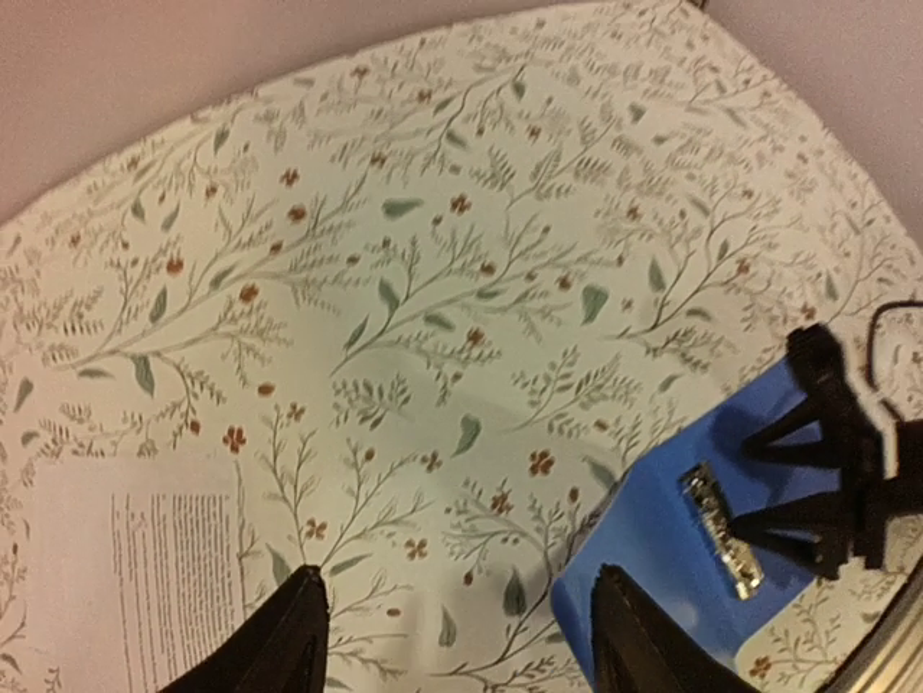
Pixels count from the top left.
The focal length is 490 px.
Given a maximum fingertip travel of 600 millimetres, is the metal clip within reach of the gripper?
Yes

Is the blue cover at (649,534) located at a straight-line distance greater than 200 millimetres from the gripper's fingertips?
Yes

